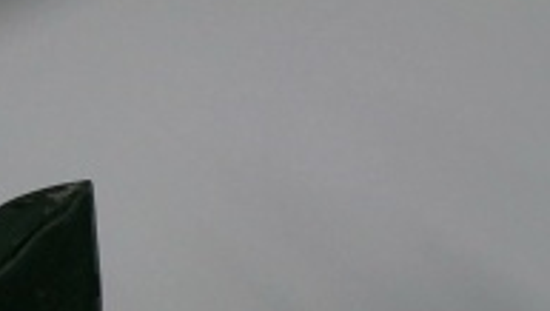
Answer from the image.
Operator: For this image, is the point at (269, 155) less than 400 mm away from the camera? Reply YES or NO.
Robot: YES
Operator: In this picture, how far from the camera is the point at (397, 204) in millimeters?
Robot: About 251 mm
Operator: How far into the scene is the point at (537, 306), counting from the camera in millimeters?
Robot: About 212 mm
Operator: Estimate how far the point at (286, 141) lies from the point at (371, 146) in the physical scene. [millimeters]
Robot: About 39 mm
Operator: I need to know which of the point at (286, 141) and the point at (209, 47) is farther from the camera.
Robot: The point at (209, 47)
